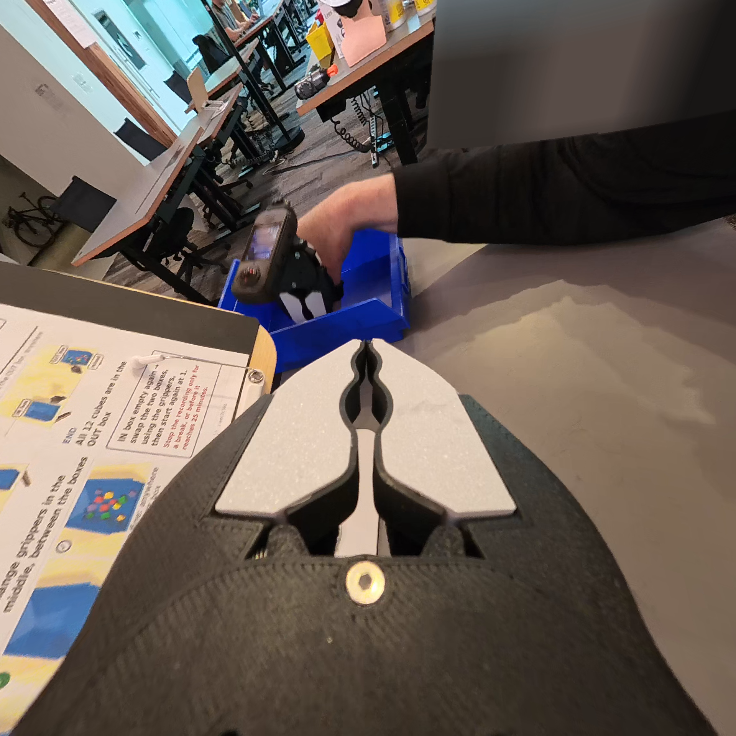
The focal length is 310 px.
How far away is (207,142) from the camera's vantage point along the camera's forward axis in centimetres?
249.0

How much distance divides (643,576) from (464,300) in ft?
1.042

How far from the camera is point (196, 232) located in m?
3.521

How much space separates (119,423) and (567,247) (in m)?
0.495

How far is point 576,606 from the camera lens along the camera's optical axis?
1.95 inches

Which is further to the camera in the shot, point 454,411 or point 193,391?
point 193,391

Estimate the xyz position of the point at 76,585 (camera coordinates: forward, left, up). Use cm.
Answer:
(17.5, 16.5, -12.3)

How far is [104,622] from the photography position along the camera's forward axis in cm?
4.8

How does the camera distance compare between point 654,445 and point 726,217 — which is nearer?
point 654,445

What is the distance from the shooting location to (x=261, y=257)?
31.2cm

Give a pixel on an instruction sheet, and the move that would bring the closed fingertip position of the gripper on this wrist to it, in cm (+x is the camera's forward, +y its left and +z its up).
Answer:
[80,458], offset (6.0, 18.8, -7.0)

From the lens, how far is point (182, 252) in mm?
2659

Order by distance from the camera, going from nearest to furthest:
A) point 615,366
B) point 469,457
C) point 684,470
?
point 469,457, point 684,470, point 615,366

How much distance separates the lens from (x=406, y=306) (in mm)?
416

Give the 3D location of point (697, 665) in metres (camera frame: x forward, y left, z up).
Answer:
(0.198, -0.211, -0.191)

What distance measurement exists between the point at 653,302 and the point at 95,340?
50.7 cm

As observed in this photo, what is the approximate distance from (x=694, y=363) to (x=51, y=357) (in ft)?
1.711

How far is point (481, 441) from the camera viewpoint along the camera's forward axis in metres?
0.079
